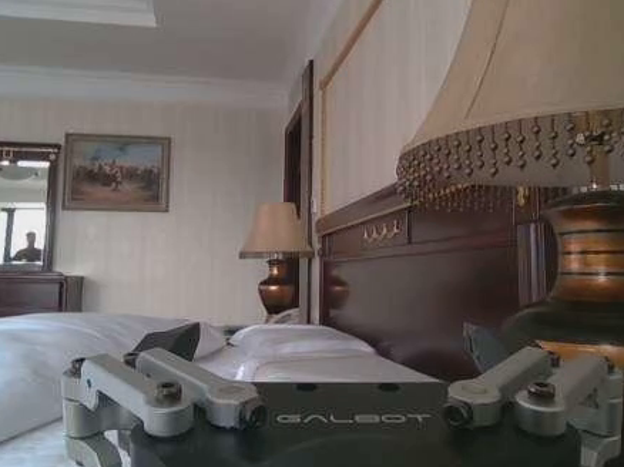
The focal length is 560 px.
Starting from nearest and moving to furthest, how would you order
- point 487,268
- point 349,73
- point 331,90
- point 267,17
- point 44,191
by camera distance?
point 487,268
point 349,73
point 331,90
point 267,17
point 44,191

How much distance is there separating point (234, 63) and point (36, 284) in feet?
6.989

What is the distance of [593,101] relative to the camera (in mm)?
425

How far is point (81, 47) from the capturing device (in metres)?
3.882

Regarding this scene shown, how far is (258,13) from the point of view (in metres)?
3.400

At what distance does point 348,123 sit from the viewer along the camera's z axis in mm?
2585

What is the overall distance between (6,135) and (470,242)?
411.4cm

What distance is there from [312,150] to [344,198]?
35.56 inches

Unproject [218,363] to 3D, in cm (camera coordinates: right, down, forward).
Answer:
(-33.4, 46.5, 201.6)

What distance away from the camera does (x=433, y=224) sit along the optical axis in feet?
4.820

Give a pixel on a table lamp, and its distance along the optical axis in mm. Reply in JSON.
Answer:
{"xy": [613, 289], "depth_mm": 556}

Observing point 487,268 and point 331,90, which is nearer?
point 487,268

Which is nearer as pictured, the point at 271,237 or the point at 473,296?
the point at 473,296

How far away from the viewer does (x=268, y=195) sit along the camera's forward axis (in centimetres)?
458.0

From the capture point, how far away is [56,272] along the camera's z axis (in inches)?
152.23

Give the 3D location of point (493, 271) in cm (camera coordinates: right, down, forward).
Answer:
(37.5, 7.7, 115.7)

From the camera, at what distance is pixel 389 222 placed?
1816 millimetres

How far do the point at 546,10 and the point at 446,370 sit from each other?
105.0cm
